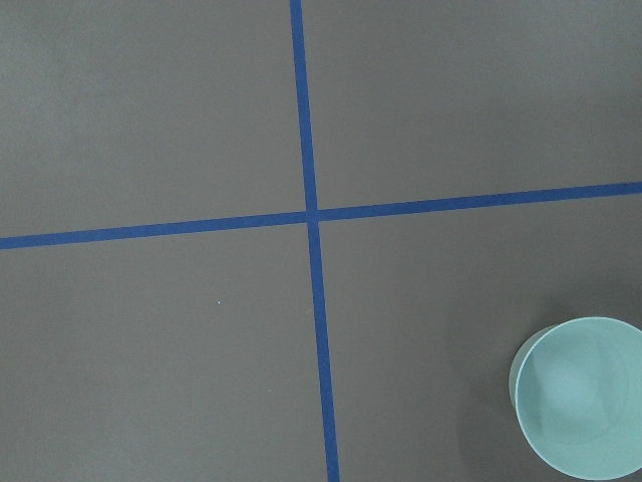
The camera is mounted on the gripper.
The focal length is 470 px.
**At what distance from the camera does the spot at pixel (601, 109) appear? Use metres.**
0.402

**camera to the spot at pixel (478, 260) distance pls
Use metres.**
0.400

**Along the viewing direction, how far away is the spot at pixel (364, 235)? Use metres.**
0.405

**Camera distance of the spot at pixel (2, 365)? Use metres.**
0.411

